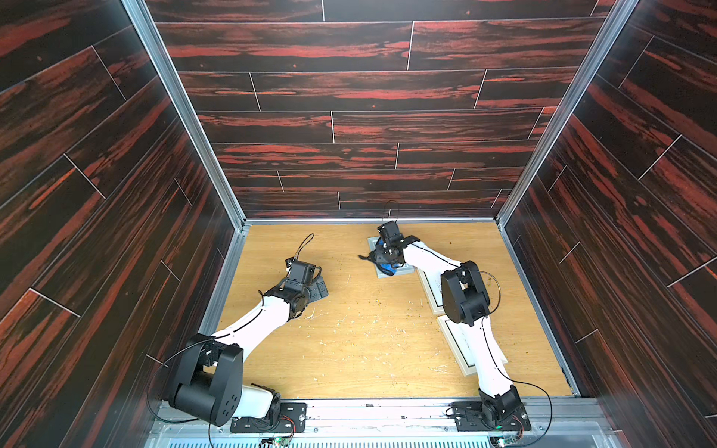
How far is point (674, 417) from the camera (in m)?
0.585
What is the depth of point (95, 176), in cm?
57.7
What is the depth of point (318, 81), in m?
0.803
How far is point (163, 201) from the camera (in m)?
0.787
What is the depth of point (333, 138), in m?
0.944
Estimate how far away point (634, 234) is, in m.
0.655
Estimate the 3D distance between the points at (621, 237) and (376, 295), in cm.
70.0
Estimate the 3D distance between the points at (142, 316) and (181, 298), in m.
0.153
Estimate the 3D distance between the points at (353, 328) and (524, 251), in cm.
75.7
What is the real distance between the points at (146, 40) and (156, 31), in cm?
3.5
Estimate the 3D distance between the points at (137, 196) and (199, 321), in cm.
47.3
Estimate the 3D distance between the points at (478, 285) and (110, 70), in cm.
97.3
